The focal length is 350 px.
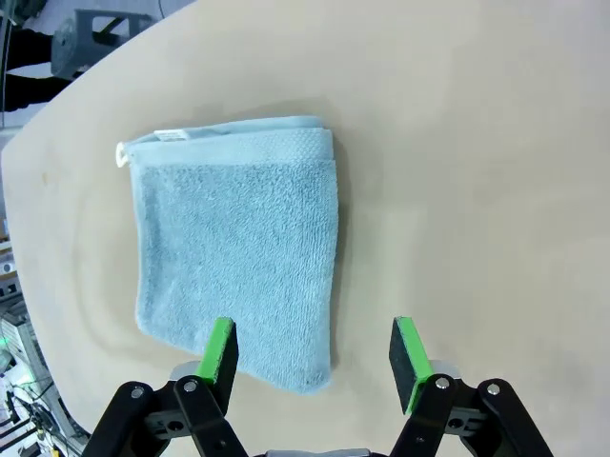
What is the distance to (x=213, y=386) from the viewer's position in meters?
0.103

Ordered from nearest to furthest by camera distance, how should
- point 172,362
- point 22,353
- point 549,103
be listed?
point 549,103
point 172,362
point 22,353

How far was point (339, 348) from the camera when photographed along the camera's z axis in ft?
0.782

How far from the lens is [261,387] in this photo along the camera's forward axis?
281 millimetres

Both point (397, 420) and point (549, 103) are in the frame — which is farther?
point (397, 420)

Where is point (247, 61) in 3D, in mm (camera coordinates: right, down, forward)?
(-42, -124, 220)

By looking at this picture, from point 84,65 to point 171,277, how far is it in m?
1.457

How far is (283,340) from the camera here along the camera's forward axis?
0.790 ft

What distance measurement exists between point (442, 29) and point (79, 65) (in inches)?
62.04

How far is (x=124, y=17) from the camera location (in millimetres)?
1258

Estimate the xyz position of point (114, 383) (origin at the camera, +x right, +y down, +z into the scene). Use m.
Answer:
(-0.276, 0.210, 0.412)

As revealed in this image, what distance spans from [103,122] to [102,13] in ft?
4.612

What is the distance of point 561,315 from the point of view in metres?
0.168

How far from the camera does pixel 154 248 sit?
0.288 meters

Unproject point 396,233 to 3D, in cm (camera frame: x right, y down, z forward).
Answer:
(5.4, -0.2, 20.4)

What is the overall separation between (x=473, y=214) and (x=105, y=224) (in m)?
0.345

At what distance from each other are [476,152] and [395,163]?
0.048m

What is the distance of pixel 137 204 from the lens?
10.90 inches

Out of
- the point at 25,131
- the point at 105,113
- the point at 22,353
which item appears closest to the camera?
the point at 105,113

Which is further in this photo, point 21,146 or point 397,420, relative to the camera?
point 21,146

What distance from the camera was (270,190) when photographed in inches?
8.83

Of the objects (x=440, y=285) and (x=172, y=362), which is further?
(x=172, y=362)
